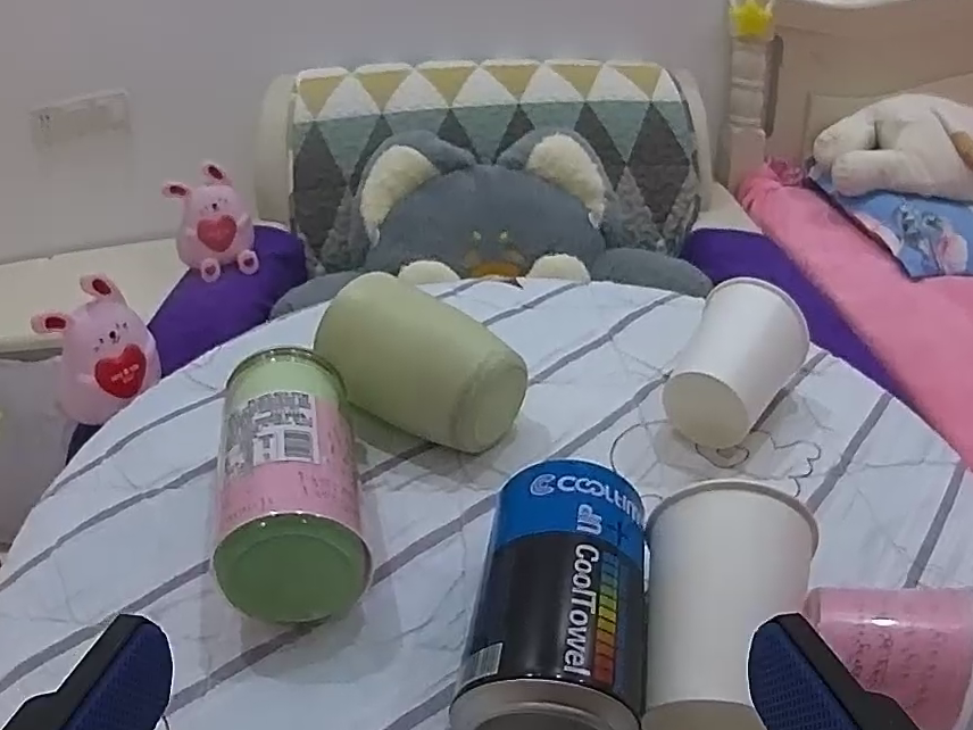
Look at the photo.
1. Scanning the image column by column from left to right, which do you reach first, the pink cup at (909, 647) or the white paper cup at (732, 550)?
the white paper cup
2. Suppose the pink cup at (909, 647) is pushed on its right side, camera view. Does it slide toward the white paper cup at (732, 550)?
yes
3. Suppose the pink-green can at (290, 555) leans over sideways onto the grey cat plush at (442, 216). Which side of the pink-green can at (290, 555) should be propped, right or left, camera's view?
right
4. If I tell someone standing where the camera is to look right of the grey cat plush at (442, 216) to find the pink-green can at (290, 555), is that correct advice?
no
